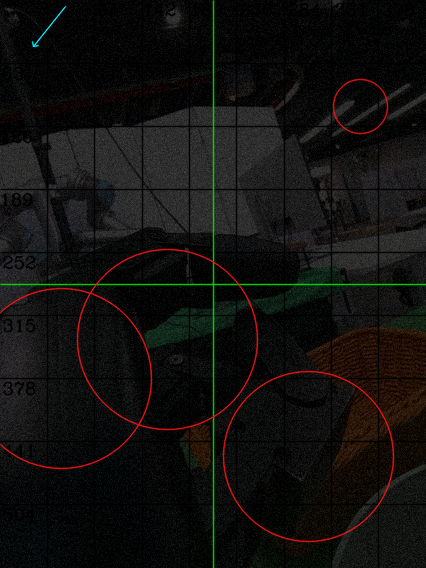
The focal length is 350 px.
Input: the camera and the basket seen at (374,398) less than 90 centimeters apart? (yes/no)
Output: yes
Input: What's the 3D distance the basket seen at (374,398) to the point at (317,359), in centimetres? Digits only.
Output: 8
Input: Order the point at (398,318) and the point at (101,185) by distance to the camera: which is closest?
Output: point at (398,318)
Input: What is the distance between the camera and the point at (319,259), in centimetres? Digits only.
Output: 143
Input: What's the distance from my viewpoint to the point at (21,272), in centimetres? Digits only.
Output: 158
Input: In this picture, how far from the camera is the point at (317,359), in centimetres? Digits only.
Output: 46
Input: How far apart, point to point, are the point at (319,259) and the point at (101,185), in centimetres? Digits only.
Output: 101
